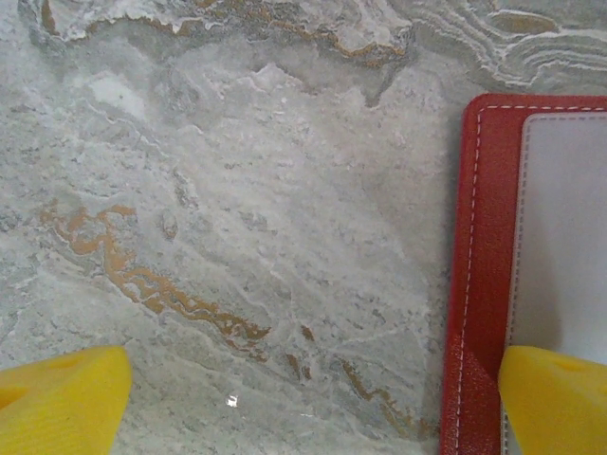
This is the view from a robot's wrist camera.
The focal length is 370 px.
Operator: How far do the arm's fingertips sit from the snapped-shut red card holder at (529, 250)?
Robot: I estimate 6.3 centimeters.
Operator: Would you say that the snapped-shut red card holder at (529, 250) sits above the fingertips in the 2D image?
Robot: Yes.
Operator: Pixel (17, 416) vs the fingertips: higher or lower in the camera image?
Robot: In the camera image, pixel (17, 416) appears lower than the fingertips.
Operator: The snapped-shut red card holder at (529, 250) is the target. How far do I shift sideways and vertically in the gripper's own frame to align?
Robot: Go 5.5 centimeters right and 2.6 centimeters up.
